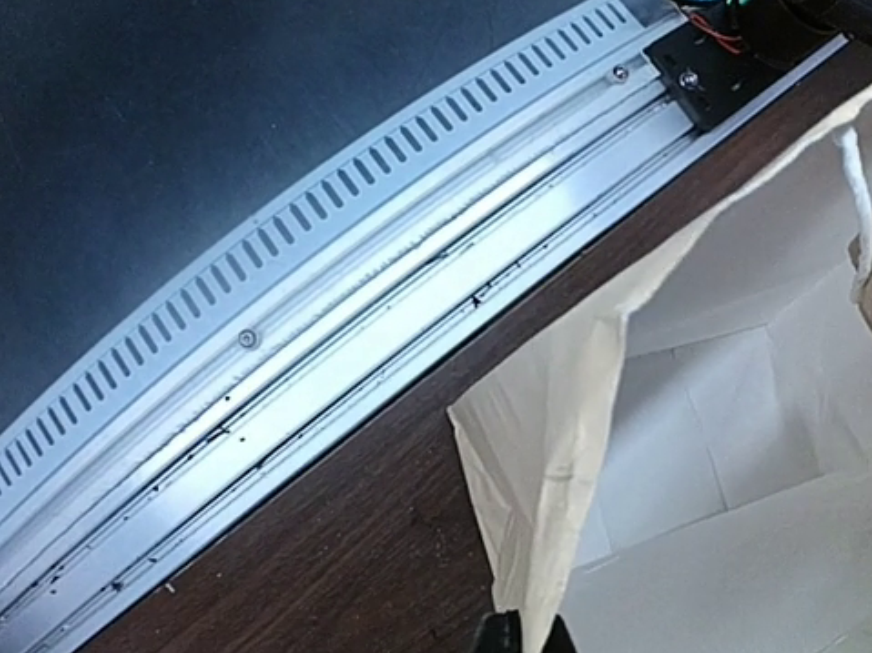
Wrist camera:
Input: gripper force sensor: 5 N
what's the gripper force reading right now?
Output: 5 N
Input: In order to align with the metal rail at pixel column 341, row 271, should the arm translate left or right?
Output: left
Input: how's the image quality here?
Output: it's a bit soft and grainy, with bright glare on the shiny metal.
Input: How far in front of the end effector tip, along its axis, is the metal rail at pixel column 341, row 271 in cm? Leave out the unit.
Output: 24.7
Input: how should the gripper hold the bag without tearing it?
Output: pinch the rim gently
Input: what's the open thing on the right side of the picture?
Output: a paper bag
